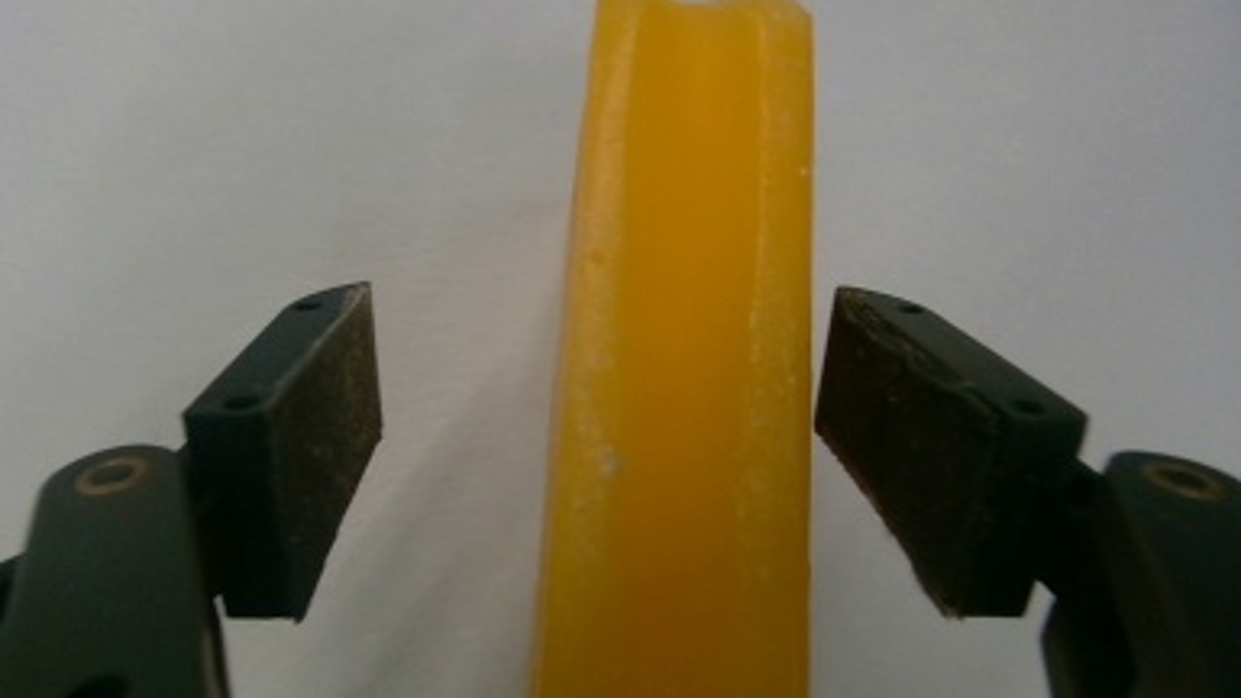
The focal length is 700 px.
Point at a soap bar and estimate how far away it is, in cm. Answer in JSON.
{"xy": [673, 599], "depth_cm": 7.5}
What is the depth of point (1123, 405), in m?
0.148
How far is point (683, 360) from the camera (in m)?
0.080
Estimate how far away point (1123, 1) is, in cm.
16.9
